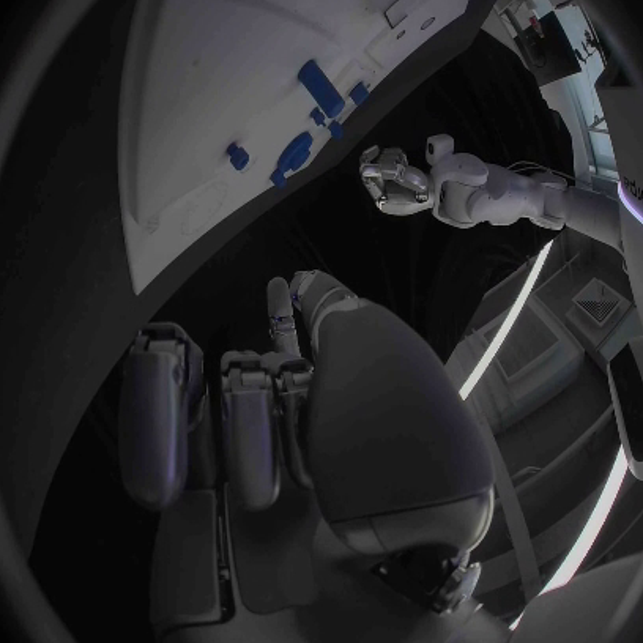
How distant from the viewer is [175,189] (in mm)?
110

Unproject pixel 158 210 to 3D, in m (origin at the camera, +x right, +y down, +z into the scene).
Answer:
(-0.106, -0.058, 0.107)

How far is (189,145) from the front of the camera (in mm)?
92

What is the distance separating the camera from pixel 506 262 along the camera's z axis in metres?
1.015

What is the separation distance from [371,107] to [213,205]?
0.423 meters

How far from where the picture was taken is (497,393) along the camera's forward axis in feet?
5.135

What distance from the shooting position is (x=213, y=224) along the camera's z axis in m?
0.245

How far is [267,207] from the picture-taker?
432 millimetres

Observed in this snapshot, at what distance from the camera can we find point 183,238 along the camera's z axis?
198mm

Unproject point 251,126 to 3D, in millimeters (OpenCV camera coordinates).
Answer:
(-53, -116, 129)

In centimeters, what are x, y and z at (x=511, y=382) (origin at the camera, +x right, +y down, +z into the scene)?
(182.7, 45.8, 150.0)

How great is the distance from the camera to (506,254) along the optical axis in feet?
3.230

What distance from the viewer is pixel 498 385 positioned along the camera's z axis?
61.95 inches

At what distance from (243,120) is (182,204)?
8.0 cm
